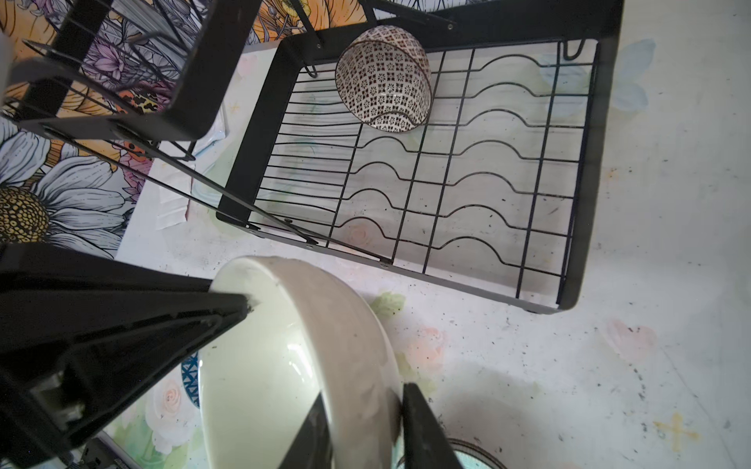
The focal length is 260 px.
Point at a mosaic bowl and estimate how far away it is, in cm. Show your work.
Position in the image: (381, 65)
Opposite edges: (335, 81), (429, 77)
Span in pixels = sqrt((429 - 335)^2 + (81 - 77)^2) = 94 px
Actual span: about 10.8 cm
Distance from the camera = focal length * actual span / span in pixels = 260 * 10.8 / 94 = 29.9 cm
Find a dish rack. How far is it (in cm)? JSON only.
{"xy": [460, 202], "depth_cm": 30.2}
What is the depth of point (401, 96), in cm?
31.1
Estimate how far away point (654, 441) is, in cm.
20.9
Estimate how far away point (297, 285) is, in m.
0.089
